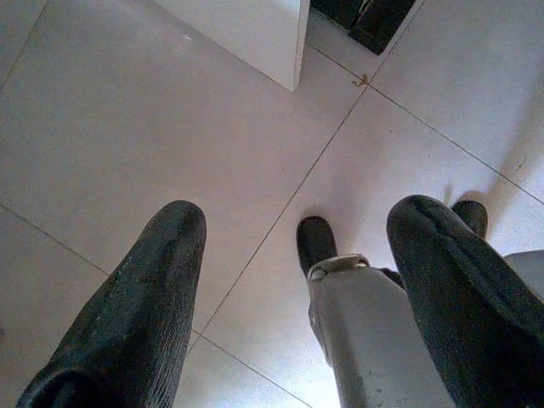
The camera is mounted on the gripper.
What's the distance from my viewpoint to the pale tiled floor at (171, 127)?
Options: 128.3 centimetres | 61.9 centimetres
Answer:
61.9 centimetres
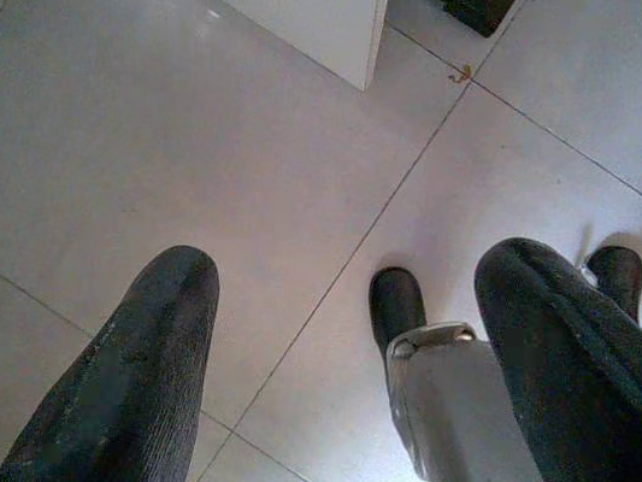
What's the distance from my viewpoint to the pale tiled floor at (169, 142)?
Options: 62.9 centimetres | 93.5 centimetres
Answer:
62.9 centimetres
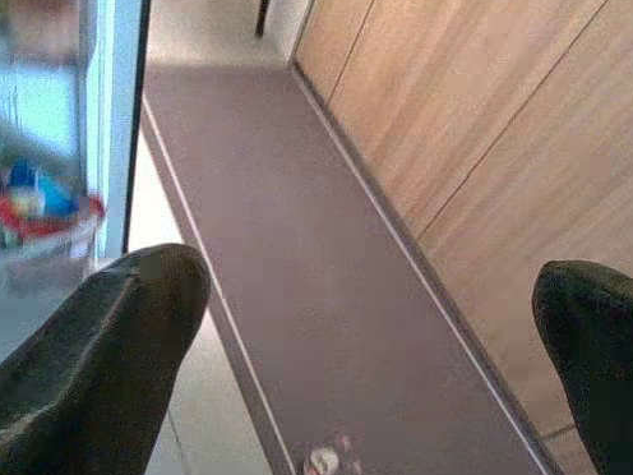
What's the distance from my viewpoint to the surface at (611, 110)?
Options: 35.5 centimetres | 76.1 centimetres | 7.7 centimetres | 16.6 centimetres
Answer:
76.1 centimetres
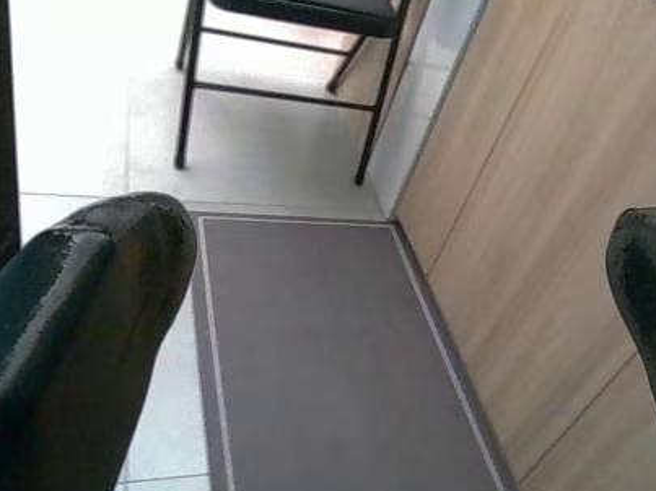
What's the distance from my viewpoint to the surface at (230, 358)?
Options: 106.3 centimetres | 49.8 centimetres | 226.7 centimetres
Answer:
106.3 centimetres
